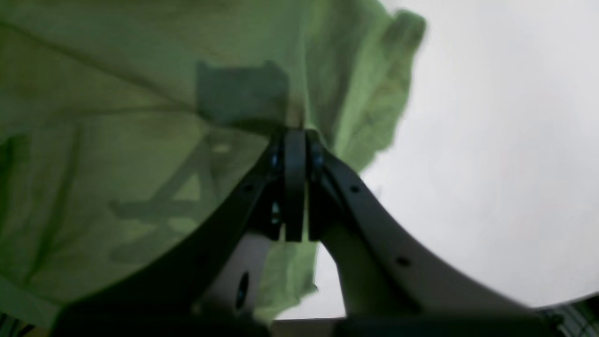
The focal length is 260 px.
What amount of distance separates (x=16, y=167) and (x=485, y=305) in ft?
0.673

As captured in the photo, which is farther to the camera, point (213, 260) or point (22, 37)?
point (22, 37)

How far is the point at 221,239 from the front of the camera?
6.3cm

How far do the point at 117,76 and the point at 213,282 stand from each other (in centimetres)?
13.4

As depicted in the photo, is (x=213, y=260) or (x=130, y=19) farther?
(x=130, y=19)

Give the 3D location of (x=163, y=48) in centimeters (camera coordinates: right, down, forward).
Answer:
(-7.0, -6.2, 13.1)

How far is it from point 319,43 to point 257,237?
0.111 m

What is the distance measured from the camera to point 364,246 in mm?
62

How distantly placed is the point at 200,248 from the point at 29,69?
0.143m

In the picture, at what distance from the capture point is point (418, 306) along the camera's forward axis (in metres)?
0.047

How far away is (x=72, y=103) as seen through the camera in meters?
0.133

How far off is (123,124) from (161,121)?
0.86 inches

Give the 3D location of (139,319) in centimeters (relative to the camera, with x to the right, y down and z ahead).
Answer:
(-2.5, 2.3, 3.9)

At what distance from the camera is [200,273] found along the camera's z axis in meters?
0.053

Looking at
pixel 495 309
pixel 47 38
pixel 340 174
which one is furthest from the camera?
pixel 47 38

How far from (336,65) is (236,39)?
0.184ft

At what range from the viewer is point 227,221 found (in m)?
0.069

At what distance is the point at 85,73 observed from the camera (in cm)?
13.1

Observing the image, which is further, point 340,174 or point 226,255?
point 340,174

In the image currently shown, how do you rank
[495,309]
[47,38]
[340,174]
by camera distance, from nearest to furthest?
1. [495,309]
2. [340,174]
3. [47,38]

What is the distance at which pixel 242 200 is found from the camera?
77 mm

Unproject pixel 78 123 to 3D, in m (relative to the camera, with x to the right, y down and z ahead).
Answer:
(-0.120, -0.024, 0.137)

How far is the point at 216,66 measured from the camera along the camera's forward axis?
13.5 cm
